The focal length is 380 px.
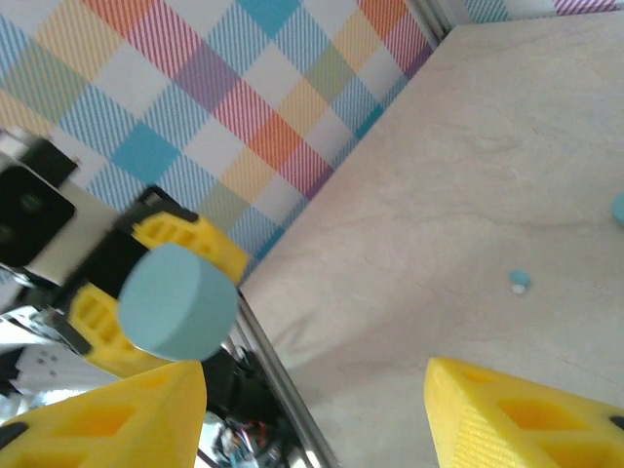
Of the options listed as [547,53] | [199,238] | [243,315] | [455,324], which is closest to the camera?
[199,238]

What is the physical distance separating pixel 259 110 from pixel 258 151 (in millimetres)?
78

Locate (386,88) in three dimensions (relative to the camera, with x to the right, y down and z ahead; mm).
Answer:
(174, -324, 840)

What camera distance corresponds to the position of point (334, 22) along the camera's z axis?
2.410ft

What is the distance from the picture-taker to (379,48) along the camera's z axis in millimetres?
796

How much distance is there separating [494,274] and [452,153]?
22.9 centimetres

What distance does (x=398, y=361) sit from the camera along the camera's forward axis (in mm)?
474

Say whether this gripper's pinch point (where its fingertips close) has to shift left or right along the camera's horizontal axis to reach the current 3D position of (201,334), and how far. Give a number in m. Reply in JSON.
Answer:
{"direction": "left", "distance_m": 0.039}

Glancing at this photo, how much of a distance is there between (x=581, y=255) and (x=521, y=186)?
0.123 meters

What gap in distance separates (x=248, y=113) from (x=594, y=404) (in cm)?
72.7

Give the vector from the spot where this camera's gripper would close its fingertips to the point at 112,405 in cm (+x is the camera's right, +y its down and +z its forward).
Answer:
(-3.8, -0.4, -2.3)

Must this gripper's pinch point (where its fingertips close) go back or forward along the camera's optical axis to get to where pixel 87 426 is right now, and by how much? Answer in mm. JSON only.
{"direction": "back", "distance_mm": 22}

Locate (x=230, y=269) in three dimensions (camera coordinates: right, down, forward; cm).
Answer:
(-3.5, 1.5, 17.3)

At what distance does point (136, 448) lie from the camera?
0.197 feet

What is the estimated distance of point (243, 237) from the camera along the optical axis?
819mm

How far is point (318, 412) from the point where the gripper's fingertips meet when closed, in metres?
0.465

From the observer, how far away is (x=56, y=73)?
0.576 m

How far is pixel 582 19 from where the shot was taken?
0.563 meters

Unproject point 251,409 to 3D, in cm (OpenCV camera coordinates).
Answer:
(-8.0, 24.6, 53.8)

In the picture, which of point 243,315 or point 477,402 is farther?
point 243,315

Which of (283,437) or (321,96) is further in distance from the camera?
(321,96)

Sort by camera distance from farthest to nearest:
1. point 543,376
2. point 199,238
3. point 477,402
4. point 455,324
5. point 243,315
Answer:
point 243,315 → point 455,324 → point 543,376 → point 199,238 → point 477,402

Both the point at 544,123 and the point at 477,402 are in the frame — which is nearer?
the point at 477,402

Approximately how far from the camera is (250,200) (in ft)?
2.606

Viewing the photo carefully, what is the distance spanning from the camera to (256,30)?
67.7 centimetres

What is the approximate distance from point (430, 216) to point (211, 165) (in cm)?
41.6

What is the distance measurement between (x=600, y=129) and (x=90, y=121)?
72.6 centimetres
